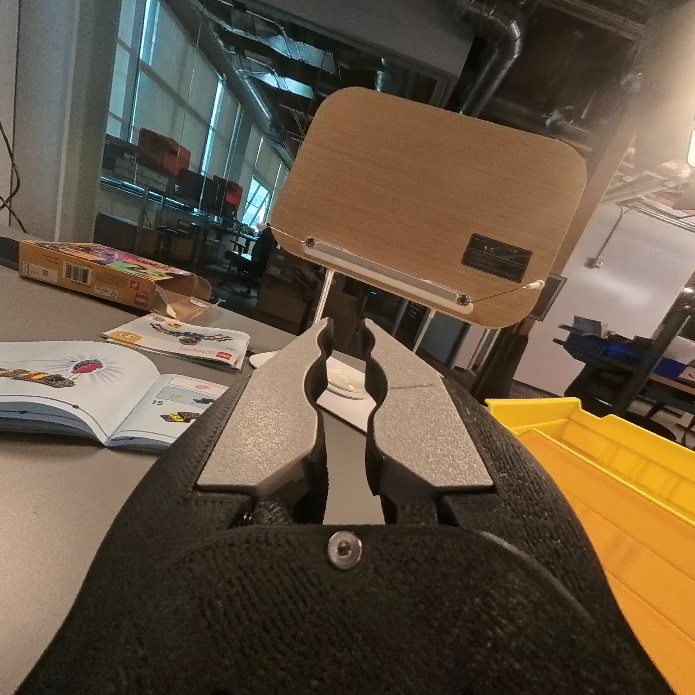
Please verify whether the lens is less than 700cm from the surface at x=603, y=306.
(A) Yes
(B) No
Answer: (A)
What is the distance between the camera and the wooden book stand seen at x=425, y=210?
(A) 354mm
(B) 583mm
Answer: (A)
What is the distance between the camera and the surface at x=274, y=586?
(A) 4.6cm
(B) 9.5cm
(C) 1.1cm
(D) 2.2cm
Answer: (A)
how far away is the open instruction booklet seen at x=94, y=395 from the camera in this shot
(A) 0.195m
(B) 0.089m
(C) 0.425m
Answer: (A)
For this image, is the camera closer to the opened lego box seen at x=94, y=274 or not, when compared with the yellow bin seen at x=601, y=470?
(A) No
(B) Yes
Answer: (A)
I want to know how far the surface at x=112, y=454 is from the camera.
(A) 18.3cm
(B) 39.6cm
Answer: (A)
